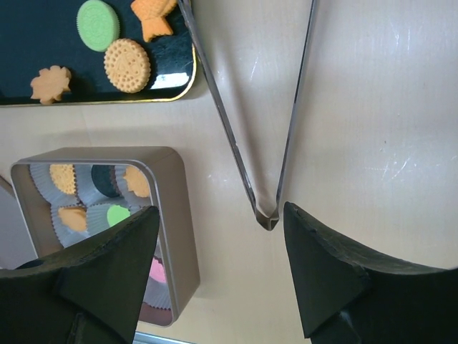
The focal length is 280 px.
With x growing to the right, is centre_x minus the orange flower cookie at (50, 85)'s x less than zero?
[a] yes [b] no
b
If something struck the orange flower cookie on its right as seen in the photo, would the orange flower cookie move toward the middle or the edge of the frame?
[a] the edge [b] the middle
a
